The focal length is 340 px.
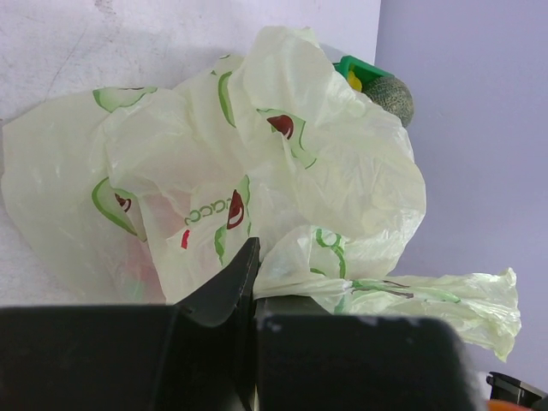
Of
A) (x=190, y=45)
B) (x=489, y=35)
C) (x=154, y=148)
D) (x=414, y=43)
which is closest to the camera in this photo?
(x=154, y=148)

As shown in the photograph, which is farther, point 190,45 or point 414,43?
point 414,43

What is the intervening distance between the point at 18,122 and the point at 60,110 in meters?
0.031

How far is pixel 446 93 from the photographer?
2.442 ft

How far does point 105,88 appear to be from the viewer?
290 mm

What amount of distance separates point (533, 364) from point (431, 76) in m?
0.683

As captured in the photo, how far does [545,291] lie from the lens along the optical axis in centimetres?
70.5

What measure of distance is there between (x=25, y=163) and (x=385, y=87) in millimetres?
557

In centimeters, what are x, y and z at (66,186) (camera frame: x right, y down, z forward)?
(-16.9, -1.9, 27.4)

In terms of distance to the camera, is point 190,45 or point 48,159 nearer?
point 48,159

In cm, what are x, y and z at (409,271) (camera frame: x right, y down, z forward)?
(35.8, 16.3, 87.2)

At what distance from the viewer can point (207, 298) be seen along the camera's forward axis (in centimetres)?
8.3

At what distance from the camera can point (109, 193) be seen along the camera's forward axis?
0.286 metres

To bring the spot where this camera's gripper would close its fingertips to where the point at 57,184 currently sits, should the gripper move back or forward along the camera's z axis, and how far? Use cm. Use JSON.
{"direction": "forward", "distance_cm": 12.1}

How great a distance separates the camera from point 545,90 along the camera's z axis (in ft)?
2.118

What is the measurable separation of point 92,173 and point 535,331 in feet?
2.973

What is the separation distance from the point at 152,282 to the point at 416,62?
0.752 meters

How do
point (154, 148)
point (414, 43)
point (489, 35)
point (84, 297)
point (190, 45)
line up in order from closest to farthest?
point (154, 148)
point (84, 297)
point (190, 45)
point (489, 35)
point (414, 43)

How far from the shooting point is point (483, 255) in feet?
2.500

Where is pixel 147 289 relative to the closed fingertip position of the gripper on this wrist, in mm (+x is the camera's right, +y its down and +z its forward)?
(-113, 59, 167)

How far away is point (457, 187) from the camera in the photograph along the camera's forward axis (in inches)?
30.22

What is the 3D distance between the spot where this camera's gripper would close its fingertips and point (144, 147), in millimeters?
156

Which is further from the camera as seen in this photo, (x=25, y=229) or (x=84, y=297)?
(x=84, y=297)

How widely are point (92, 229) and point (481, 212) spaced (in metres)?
0.775

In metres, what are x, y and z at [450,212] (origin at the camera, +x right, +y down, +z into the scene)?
(0.420, 0.008, 0.786)

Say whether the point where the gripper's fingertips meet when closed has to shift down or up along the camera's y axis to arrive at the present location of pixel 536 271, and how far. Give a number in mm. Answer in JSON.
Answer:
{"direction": "down", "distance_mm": 116}

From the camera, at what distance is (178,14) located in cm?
33.5
